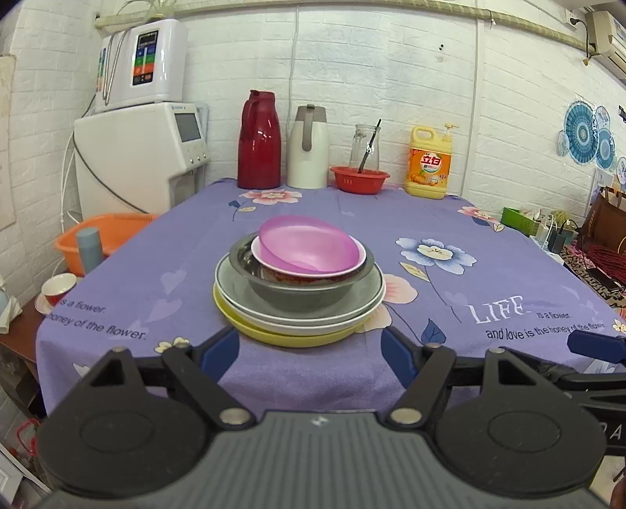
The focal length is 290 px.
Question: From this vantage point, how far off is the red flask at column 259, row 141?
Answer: about 78.0cm

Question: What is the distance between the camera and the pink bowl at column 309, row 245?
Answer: about 29.8cm

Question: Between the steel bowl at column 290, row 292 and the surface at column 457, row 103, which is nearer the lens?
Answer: the steel bowl at column 290, row 292

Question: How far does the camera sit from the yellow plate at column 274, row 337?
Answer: about 23.9cm

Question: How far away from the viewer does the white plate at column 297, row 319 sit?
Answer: about 23.1cm

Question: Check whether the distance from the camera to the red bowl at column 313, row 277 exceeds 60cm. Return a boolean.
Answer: false

